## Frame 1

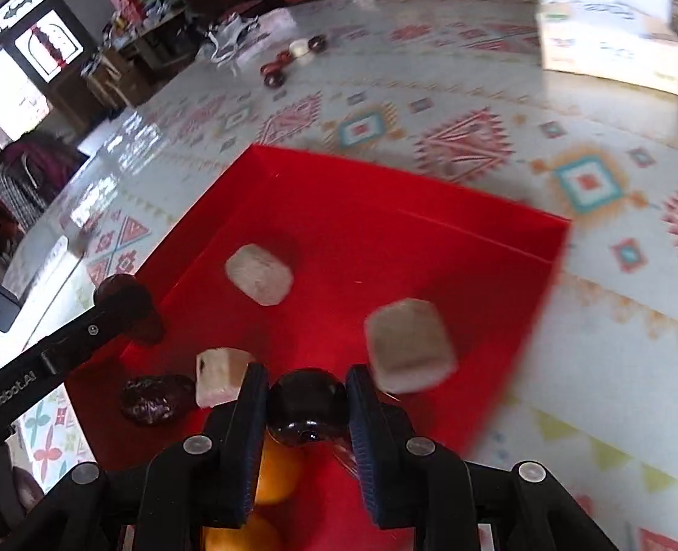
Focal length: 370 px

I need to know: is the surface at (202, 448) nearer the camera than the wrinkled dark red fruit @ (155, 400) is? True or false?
True.
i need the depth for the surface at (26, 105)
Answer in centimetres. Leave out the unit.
312.0
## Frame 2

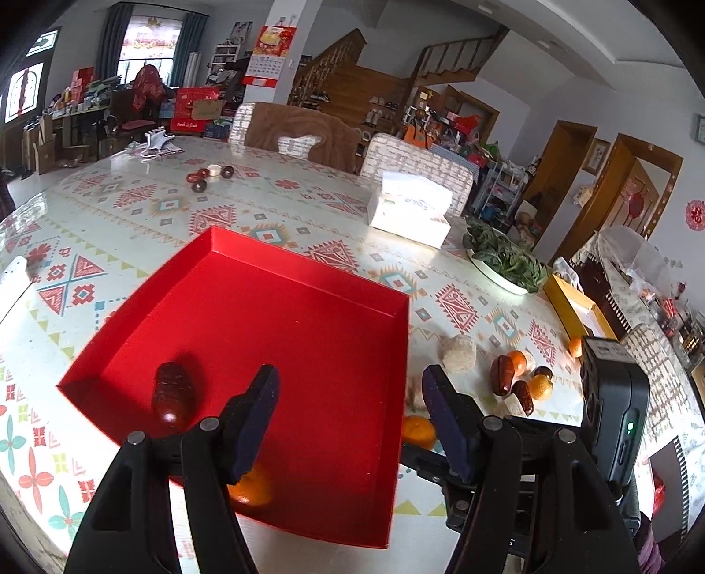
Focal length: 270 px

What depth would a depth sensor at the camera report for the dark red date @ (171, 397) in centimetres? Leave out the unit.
13.7
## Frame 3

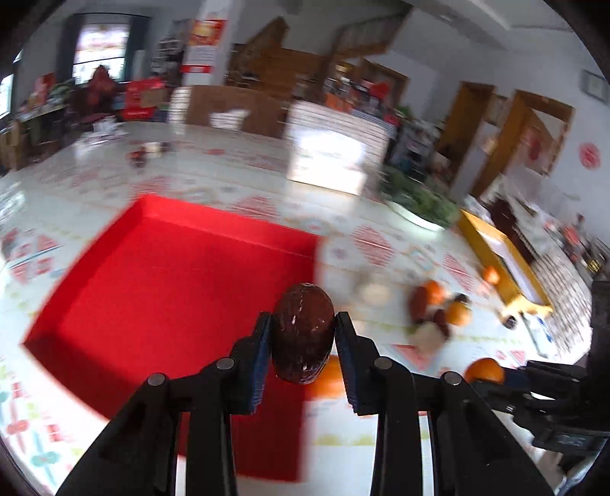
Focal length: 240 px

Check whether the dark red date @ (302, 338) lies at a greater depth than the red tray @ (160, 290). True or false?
False.
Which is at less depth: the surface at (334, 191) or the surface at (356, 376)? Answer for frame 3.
surface at (356, 376)
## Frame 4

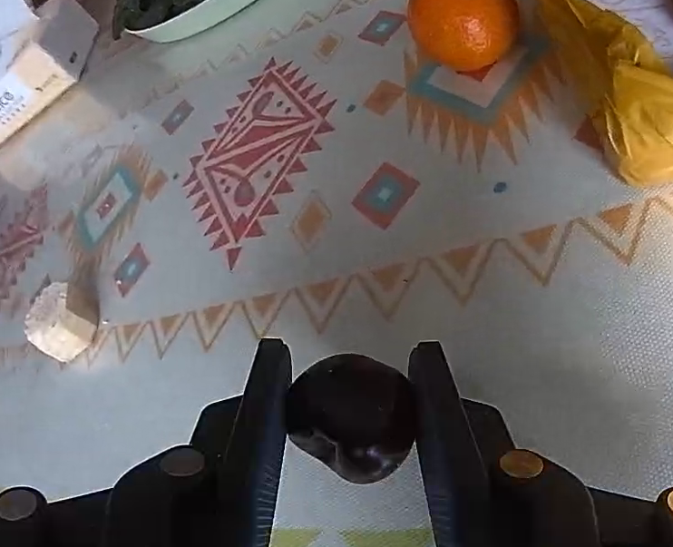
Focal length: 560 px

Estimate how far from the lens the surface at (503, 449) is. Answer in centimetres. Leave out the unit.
8.7
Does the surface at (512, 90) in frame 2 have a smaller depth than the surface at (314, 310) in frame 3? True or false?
False.
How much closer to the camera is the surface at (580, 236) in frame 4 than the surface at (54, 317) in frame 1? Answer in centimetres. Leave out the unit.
19.7
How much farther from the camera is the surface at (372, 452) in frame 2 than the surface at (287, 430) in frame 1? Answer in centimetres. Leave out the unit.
7.4
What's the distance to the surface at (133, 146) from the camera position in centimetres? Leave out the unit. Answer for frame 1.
51.5
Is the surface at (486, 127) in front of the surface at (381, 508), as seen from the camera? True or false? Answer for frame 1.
False.
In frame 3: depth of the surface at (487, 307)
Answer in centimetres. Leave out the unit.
30.2
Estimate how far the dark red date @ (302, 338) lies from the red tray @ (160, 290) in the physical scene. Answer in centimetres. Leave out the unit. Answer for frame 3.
16.7
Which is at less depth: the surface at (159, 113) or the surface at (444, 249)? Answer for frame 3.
surface at (444, 249)
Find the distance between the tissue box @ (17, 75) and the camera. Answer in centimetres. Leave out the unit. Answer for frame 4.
36.7
